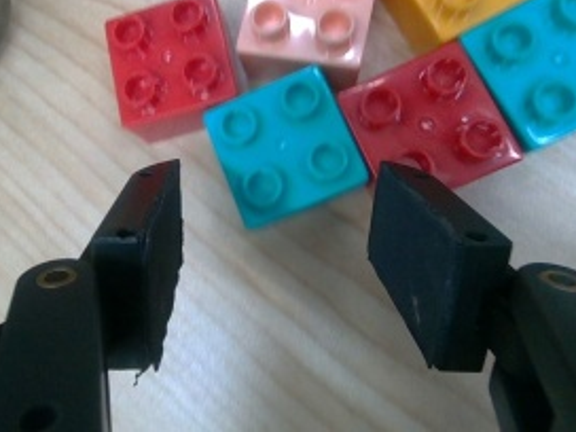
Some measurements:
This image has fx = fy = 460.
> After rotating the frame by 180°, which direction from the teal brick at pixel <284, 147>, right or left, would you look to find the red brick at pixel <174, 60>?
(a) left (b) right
b
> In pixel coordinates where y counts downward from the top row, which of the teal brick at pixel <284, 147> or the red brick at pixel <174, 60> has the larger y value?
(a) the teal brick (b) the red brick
a
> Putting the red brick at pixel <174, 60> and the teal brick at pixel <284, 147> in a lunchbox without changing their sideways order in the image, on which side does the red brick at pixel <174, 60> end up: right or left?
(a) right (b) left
b
